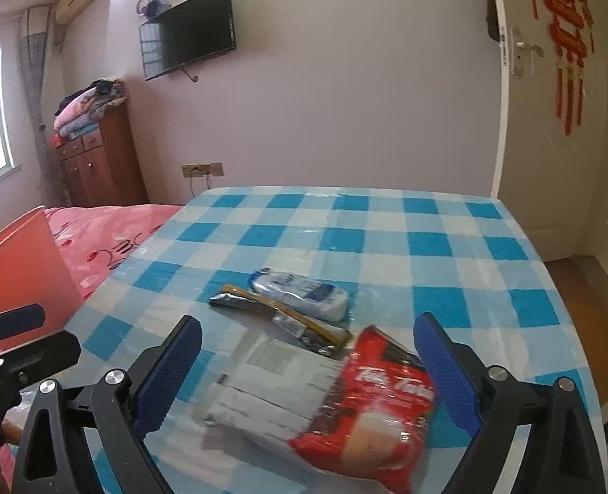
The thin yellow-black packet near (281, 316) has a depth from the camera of 0.23 m.
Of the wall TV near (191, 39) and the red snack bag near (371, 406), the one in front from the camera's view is the red snack bag.
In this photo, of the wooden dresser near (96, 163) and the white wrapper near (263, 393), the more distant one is the wooden dresser.
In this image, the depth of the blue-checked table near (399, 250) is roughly 0.33 m.
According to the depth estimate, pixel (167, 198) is 1.96 m from the camera.
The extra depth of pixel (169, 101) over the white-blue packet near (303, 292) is 1.25 m.
